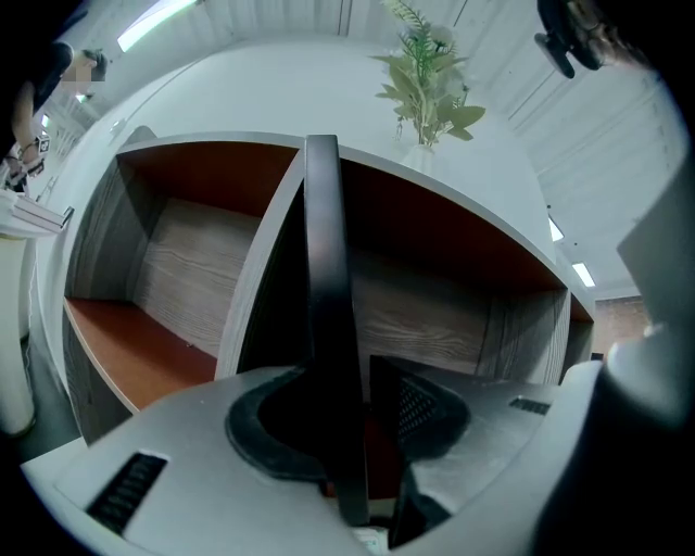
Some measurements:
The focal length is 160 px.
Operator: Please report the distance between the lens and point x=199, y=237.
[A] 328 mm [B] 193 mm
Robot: B
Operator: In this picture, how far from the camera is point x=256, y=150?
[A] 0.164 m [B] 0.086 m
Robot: B
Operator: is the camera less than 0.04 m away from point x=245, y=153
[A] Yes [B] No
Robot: B
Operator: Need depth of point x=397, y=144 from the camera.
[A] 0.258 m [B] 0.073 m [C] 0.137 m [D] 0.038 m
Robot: A
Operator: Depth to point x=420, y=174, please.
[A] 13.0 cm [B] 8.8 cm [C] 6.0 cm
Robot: B
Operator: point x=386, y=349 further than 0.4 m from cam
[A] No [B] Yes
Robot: A
